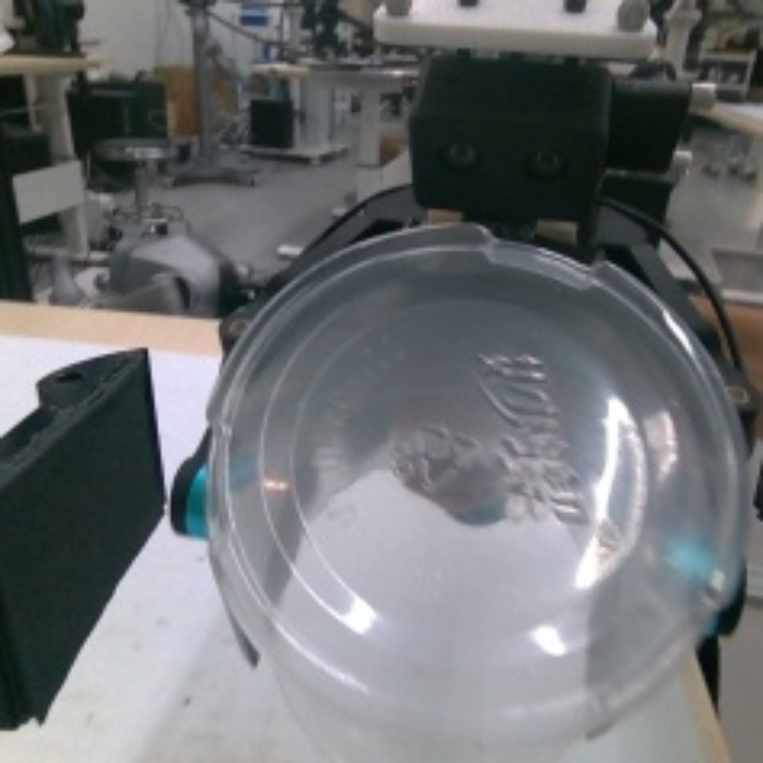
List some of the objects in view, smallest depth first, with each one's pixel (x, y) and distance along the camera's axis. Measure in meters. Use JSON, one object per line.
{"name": "gray stool", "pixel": [146, 156], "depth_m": 2.720}
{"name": "cardboard box", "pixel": [181, 82], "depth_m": 4.049}
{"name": "white workbench", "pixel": [313, 107], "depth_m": 4.728}

